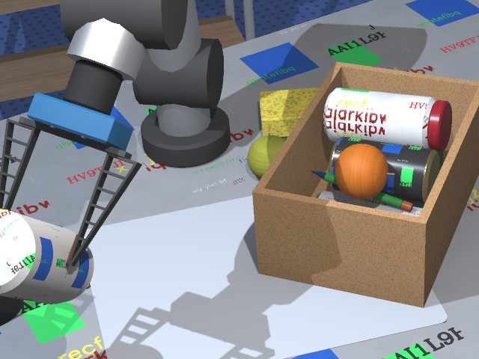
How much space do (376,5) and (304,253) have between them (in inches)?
27.33

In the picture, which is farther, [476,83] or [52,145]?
[52,145]

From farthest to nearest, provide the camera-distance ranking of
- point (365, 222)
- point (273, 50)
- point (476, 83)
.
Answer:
1. point (273, 50)
2. point (476, 83)
3. point (365, 222)

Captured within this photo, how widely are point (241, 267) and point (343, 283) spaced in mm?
130

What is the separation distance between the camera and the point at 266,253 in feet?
4.651

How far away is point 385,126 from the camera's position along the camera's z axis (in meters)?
1.462

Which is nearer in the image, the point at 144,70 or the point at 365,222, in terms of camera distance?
the point at 365,222

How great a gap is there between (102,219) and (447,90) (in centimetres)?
57.7

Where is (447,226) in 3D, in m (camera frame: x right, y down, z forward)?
(0.243, 0.056, 1.425)

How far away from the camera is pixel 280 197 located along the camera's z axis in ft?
4.464

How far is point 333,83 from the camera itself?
1561mm

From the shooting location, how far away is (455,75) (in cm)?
177.4

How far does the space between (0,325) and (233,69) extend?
0.610 metres

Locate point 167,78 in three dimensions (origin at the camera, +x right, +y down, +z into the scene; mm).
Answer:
(-93, -130, 1569)

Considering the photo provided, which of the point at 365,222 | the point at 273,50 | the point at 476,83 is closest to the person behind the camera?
the point at 365,222

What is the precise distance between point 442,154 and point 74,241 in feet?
1.912

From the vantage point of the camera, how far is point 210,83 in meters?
1.579

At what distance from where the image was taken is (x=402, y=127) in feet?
4.771

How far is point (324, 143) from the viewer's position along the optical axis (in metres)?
1.569

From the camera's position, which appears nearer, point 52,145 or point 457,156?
point 457,156

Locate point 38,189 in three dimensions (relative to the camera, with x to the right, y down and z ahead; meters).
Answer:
(-0.266, 0.013, 1.613)

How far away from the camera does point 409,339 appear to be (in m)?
1.335

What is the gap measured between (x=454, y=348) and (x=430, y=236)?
0.406ft
